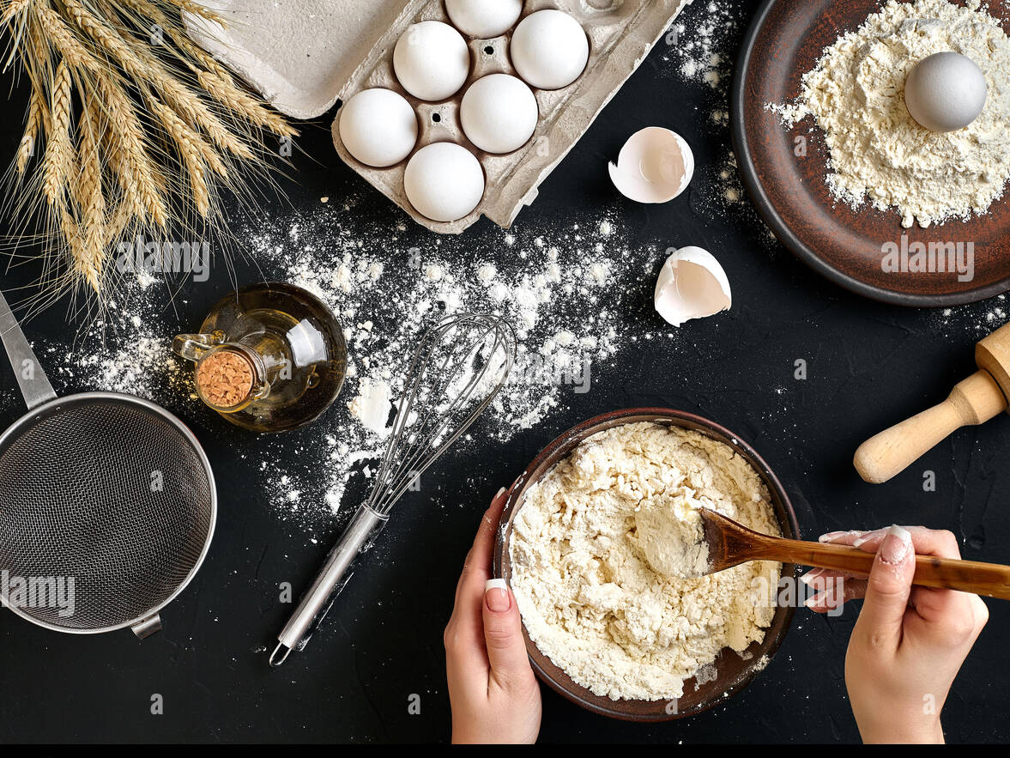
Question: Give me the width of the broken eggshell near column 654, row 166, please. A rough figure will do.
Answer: 4 cm

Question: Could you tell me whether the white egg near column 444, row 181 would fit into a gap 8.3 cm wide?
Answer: yes

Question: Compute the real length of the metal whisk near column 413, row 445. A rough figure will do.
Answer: 25 cm

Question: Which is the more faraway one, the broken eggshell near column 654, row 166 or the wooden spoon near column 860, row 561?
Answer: the broken eggshell

